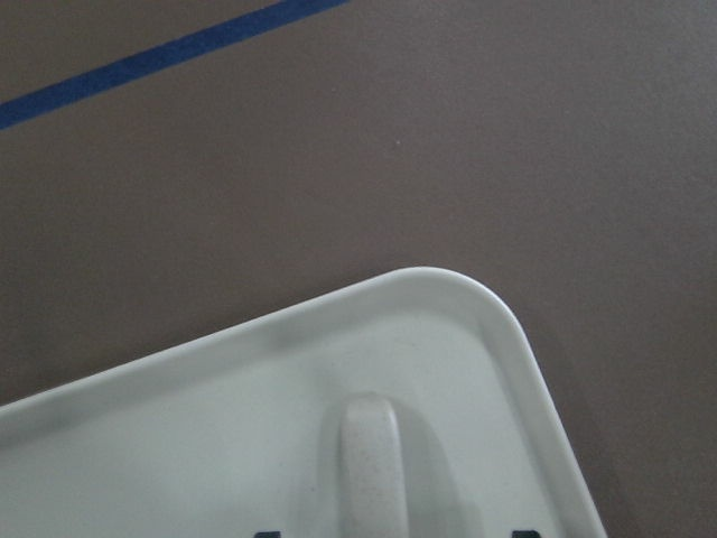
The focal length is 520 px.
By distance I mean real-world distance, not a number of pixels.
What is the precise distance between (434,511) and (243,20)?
18.7cm

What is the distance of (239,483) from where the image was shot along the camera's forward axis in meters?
0.164

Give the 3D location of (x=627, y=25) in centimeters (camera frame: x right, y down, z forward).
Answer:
(10.5, -9.6, 20.2)

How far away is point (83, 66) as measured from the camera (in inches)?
7.62

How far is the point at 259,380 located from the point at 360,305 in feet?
0.135

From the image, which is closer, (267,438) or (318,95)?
(267,438)

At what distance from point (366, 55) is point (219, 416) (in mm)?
140

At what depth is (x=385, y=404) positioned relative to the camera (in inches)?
6.69

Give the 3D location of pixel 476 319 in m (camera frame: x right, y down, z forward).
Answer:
(0.039, 0.016, 0.172)

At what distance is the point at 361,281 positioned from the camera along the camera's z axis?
0.180m

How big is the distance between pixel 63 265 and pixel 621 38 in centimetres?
22.2

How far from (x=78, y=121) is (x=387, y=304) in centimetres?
13.0

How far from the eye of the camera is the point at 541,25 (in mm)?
201

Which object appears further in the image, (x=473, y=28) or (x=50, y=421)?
(x=473, y=28)

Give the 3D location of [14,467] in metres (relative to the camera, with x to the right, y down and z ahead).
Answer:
(-0.109, 0.062, 0.163)

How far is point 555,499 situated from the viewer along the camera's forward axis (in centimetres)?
16.5

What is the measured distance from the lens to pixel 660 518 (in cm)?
16.7

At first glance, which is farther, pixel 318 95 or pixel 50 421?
pixel 318 95

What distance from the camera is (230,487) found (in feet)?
0.538

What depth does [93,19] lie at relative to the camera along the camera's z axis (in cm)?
19.7

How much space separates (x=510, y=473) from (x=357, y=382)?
0.056m
